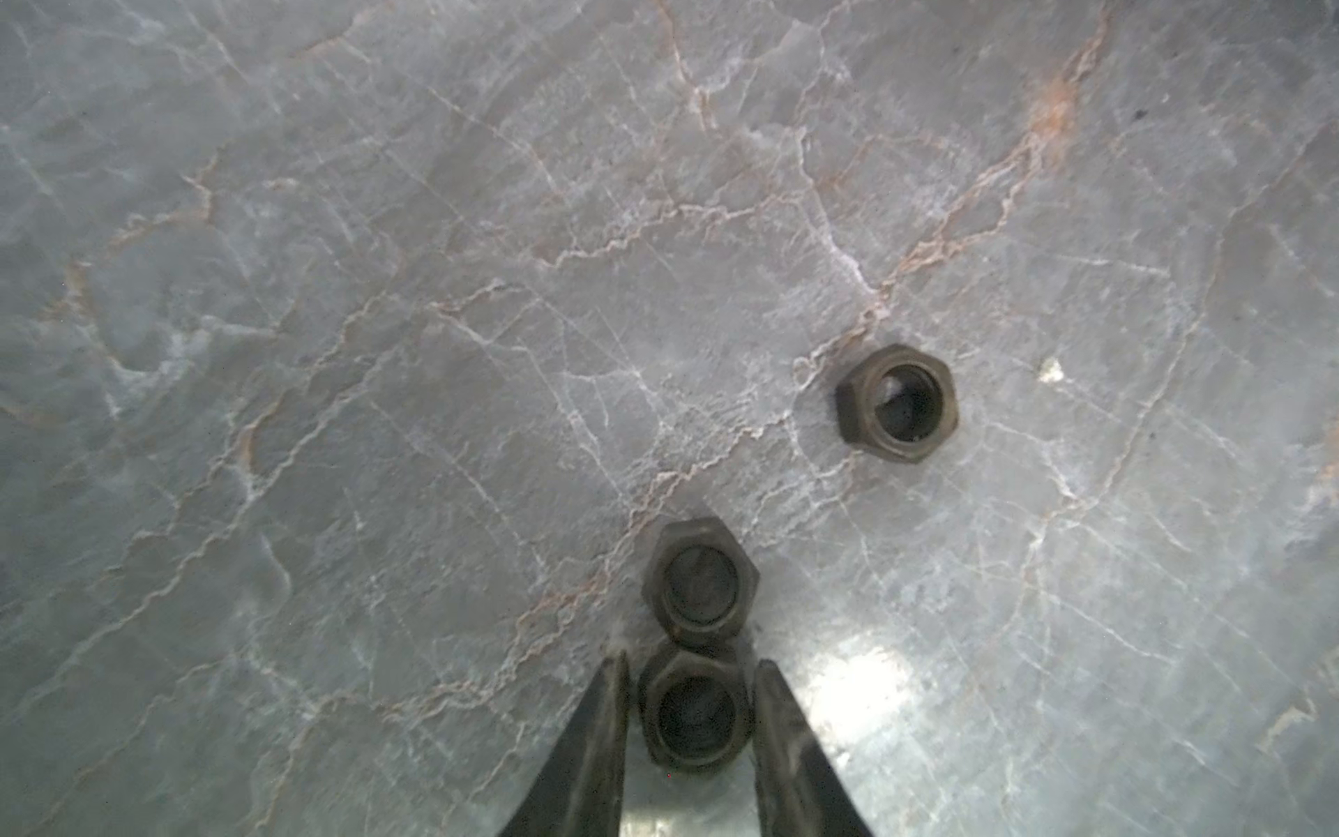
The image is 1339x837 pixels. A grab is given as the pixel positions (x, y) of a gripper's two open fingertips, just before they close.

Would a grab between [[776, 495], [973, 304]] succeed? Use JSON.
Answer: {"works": true}

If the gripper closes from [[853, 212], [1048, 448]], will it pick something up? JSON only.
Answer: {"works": false, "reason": "misses"}

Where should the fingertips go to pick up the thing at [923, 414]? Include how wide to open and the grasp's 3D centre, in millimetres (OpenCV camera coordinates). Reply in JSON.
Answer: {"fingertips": [[866, 297], [903, 520]], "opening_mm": 46, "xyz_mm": [43, -1, 102]}

